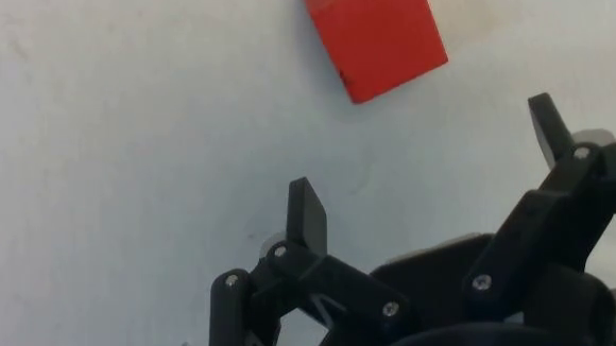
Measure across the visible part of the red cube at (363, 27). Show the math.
Actual size ≈ 4.9 cm
Endpoints: (322, 43), (429, 4)
Size in the image = √((429 - 322)² + (43 - 4)²) = 114 px
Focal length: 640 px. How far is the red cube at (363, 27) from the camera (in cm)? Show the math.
Depth = focal length × actual size / size in the image = 640 × 4.9 / 114 = 27.5 cm
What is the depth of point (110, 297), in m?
0.421
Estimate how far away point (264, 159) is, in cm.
37.1
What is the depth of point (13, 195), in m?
0.366
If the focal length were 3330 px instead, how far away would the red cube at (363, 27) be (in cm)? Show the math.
Depth = focal length × actual size / size in the image = 3330 × 4.9 / 114 = 143.1 cm
